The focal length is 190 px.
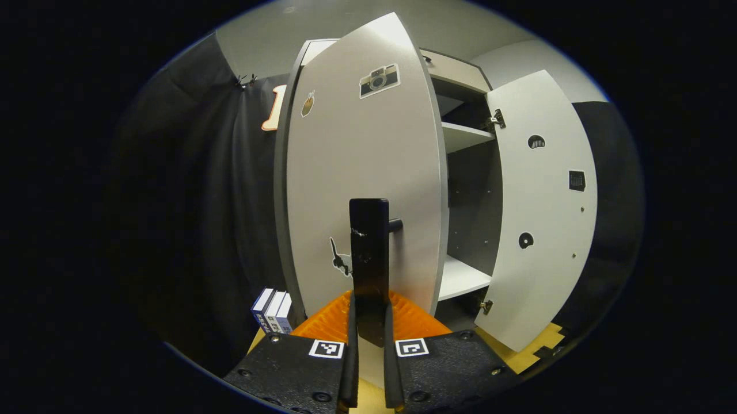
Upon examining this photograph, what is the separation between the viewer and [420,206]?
0.122m

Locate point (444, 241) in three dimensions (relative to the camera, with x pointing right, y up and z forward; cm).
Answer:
(5.4, -2.5, 11.9)

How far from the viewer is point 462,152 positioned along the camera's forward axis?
0.421 meters

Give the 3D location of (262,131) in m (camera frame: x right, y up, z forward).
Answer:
(-0.363, 0.309, 0.512)

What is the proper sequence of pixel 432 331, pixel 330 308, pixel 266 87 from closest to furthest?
pixel 432 331
pixel 330 308
pixel 266 87

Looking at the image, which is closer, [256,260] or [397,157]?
[397,157]

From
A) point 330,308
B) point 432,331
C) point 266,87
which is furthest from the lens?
point 266,87

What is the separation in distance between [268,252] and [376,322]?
58.0 cm

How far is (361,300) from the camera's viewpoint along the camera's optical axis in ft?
0.362

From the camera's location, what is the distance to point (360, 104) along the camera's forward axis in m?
0.142

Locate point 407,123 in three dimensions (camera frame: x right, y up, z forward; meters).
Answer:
(0.030, 0.072, 0.120)

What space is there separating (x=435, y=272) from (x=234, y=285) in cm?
76.1

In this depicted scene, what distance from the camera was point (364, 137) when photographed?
0.143m

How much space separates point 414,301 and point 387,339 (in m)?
0.061

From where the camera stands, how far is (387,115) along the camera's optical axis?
0.128 meters

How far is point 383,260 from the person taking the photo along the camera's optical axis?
10.1cm

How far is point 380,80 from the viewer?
12.7cm

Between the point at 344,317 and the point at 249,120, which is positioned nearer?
the point at 344,317

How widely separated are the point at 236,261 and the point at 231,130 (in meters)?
0.557

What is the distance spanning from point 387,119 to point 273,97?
2.142ft

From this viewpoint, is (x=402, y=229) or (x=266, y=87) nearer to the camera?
(x=402, y=229)

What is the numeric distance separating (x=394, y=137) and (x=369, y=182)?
0.044 meters

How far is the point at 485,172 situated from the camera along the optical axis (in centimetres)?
35.0
